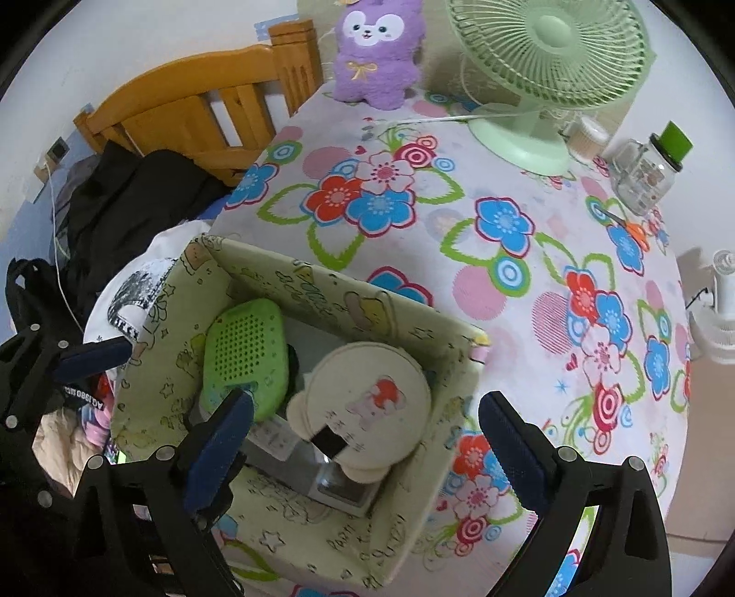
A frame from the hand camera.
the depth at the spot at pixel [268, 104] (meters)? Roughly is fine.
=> Approximately 0.47 meters
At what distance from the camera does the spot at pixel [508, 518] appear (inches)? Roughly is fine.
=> Approximately 7 inches
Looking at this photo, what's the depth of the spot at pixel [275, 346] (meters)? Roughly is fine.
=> Approximately 0.17 meters
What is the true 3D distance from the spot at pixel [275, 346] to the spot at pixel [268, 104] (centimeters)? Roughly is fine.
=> Approximately 60 centimeters
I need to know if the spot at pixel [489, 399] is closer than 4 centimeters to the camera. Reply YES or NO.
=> NO
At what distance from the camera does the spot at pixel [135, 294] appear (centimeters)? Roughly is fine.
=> Approximately 38 centimeters
